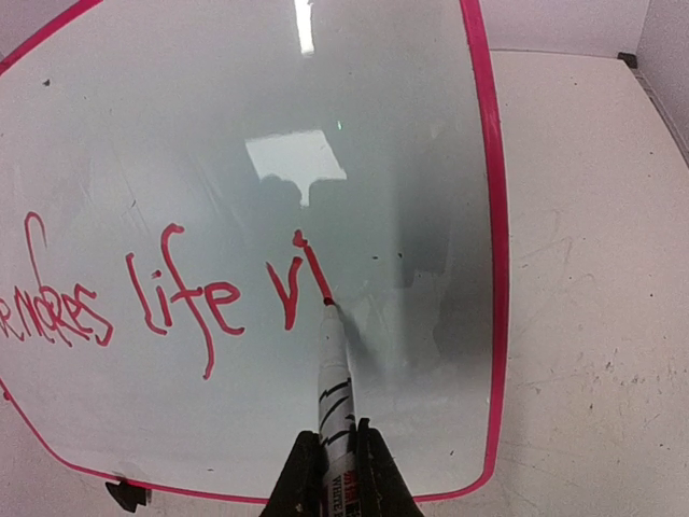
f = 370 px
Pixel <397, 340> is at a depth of 13.8 cm.
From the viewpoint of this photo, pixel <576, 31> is 37.8 cm away.
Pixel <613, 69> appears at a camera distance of 35.3 cm.
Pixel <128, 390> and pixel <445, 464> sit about 17.3 cm from each other.
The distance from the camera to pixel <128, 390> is 17.2 cm.
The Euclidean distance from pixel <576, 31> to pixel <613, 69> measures 7.8 cm.
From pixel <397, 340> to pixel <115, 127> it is 13.4 cm.
